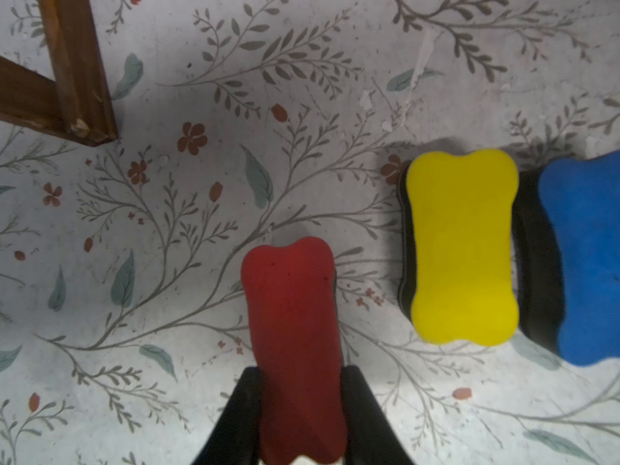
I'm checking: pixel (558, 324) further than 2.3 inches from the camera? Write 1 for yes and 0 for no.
1
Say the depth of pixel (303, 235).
I'd say 0.126 metres.
